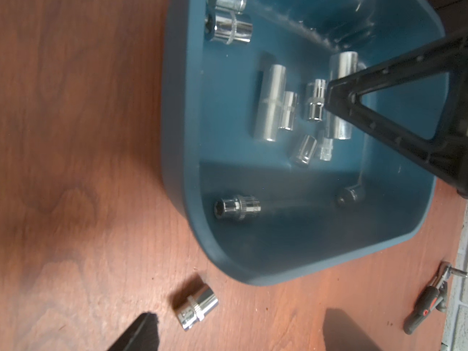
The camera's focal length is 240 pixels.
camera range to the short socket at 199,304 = 0.152m
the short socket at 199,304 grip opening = 0.016m
